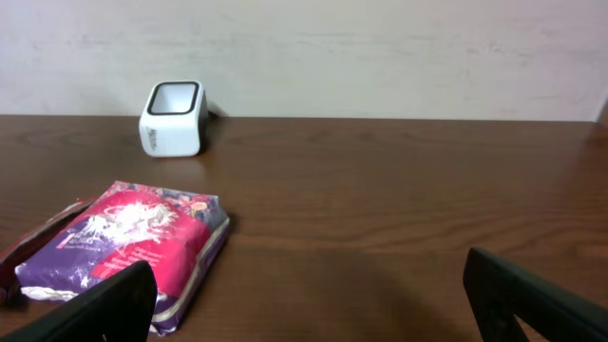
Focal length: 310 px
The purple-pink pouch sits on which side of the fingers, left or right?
left
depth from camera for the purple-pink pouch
261 millimetres
